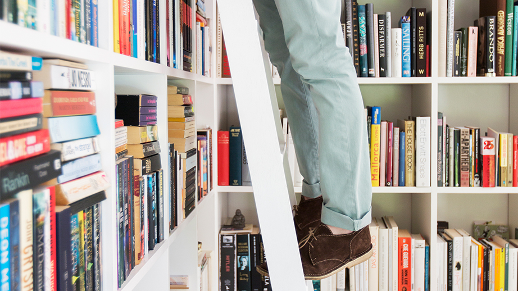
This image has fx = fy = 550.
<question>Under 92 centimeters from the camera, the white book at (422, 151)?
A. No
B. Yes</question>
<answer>A</answer>
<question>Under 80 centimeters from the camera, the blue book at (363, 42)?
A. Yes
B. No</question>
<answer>B</answer>
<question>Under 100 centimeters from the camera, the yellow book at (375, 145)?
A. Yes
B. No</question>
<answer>B</answer>
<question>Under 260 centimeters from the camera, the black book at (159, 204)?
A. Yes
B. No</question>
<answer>A</answer>
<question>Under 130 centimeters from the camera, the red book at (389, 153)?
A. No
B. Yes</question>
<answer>A</answer>
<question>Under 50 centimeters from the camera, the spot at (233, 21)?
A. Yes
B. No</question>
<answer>B</answer>
